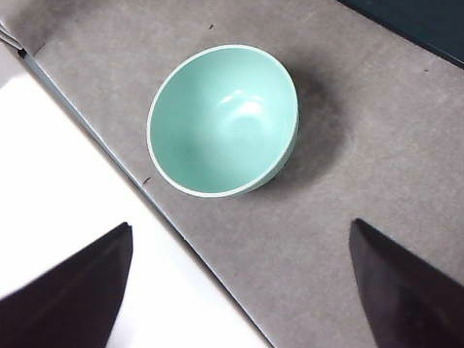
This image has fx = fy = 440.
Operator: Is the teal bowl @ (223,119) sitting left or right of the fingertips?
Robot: left
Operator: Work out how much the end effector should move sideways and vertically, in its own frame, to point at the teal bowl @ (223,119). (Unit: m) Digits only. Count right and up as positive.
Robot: -0.015, -0.058
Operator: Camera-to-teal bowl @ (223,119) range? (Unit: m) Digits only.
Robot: 0.381
